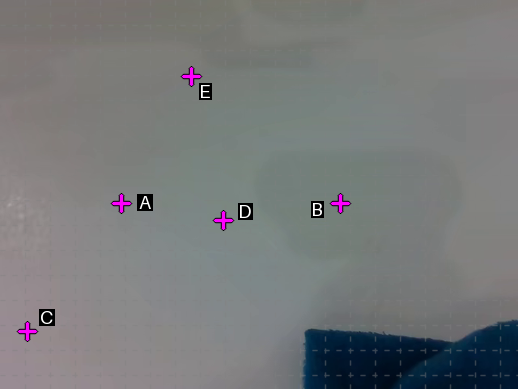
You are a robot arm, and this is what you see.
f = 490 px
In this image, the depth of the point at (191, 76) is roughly 25.7 cm.
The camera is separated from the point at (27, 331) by 21.5 cm.
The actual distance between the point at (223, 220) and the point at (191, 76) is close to 8.1 cm.
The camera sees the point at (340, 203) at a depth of 23.4 cm.
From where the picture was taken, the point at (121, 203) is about 23.2 cm away.
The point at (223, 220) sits 23.0 cm from the camera.
